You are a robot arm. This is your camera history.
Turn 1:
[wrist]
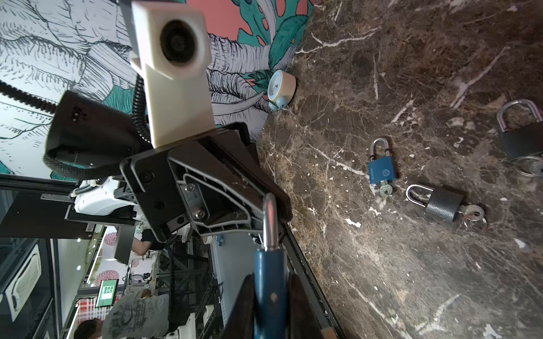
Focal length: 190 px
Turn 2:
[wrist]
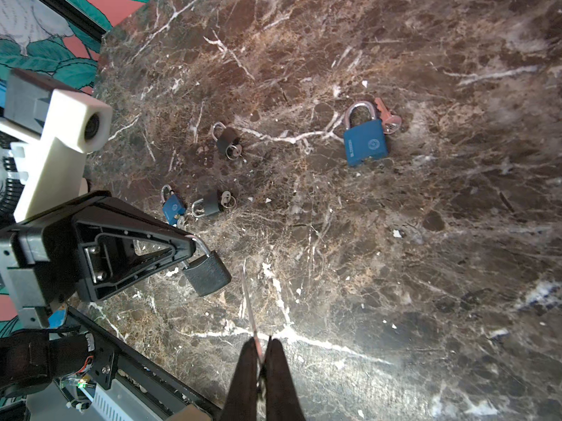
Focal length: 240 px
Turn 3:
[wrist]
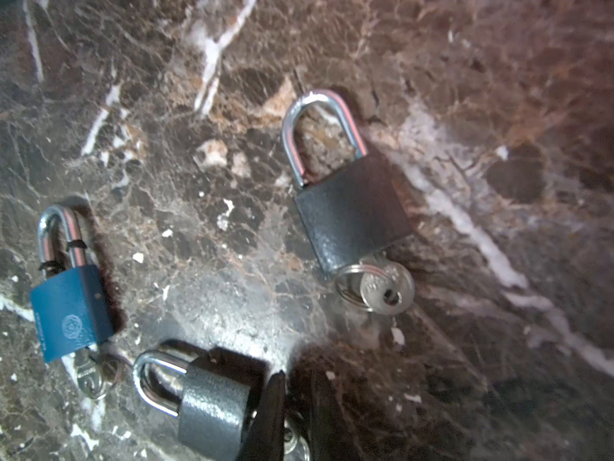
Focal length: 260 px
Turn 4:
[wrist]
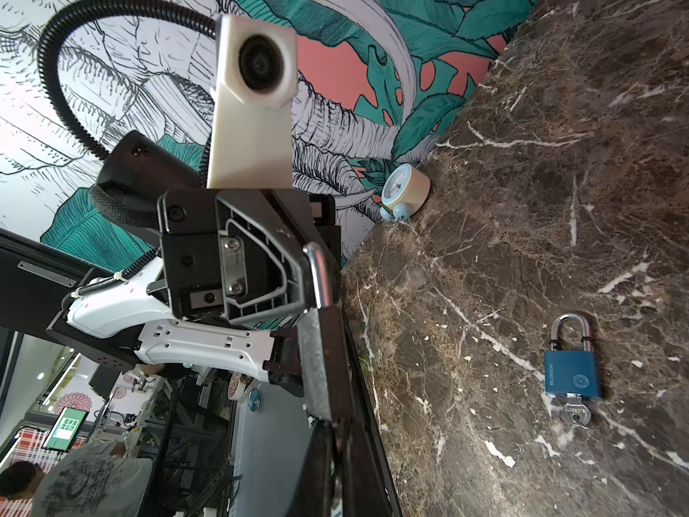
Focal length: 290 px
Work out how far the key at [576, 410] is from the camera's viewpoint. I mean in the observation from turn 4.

0.243m

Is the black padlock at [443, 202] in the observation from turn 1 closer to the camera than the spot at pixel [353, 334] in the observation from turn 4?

Yes

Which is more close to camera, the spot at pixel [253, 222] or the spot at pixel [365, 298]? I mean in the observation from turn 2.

The spot at pixel [365, 298]

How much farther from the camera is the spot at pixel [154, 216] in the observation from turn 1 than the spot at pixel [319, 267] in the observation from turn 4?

0.042m

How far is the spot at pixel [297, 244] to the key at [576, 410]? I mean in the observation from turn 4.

0.280m

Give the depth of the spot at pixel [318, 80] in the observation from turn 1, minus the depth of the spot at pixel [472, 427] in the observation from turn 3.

0.396m

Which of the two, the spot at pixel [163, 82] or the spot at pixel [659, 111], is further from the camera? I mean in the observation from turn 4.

The spot at pixel [163, 82]

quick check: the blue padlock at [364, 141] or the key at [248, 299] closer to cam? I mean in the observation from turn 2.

The blue padlock

